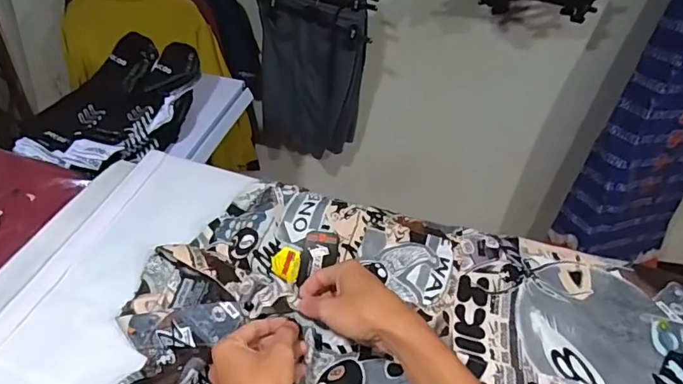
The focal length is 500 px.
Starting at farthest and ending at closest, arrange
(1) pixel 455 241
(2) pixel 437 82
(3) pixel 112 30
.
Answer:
1. (2) pixel 437 82
2. (3) pixel 112 30
3. (1) pixel 455 241

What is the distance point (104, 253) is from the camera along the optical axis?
2.024 feet

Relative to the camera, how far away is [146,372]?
51.5 centimetres

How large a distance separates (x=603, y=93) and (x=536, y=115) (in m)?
0.206

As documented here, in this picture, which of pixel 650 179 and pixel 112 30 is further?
pixel 650 179

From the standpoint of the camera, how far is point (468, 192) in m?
1.727

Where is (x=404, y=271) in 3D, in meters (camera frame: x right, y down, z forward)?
(0.077, 0.098, 0.624)

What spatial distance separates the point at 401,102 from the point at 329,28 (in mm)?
456

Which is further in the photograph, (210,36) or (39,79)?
(39,79)

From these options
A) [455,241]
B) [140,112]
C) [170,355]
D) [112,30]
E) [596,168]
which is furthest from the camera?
[596,168]

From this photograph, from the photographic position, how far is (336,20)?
1.276 metres

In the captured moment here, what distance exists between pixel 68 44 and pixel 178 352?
1144 millimetres

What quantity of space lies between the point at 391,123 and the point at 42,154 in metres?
1.130

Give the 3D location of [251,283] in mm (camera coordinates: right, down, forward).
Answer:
(-106, 108, 585)

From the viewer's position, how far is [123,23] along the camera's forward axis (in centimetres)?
125.9

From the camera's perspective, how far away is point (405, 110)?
1.677m

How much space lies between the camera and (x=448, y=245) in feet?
2.143

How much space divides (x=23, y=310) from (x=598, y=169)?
4.685ft

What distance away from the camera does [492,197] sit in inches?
68.06

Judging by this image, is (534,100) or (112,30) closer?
(112,30)

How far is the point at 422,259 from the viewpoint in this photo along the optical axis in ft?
2.073

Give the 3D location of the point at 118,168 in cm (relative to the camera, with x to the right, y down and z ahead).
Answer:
(-33.4, -3.5, 73.0)

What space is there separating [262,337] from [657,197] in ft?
4.832
